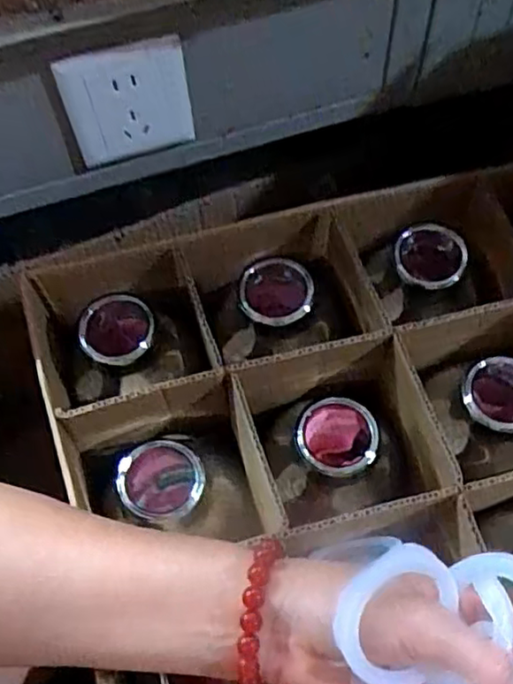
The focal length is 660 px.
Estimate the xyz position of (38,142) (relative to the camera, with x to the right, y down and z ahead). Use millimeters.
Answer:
(-157, -141, 506)

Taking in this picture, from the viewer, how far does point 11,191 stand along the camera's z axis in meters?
0.53

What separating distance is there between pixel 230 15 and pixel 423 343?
0.814ft

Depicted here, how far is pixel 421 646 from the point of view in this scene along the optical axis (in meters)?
0.24

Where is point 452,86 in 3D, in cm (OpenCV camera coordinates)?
(16.5, -21.0, 58.2)

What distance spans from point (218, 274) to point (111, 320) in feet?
0.29

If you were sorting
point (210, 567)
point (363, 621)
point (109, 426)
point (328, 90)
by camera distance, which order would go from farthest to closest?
point (328, 90) → point (109, 426) → point (210, 567) → point (363, 621)

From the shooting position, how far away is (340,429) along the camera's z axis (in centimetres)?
43.4

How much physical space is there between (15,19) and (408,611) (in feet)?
1.27

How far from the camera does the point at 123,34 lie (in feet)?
1.50

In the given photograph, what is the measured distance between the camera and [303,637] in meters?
0.26

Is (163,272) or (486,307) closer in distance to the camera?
(486,307)

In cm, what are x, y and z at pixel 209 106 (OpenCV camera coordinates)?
(-3.4, -17.0, 51.6)

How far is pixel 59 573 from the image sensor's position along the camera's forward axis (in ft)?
0.94

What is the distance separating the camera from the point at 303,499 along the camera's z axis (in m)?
0.44

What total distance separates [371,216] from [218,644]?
0.33 metres

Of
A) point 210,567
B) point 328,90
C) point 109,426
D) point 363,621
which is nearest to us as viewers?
point 363,621

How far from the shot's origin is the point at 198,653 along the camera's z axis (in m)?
0.27

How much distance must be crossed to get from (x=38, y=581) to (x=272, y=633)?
10.6cm

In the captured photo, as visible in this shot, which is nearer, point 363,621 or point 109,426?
point 363,621

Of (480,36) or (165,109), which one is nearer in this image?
(165,109)

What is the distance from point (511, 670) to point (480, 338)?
0.869 feet

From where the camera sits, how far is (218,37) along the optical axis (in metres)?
0.48
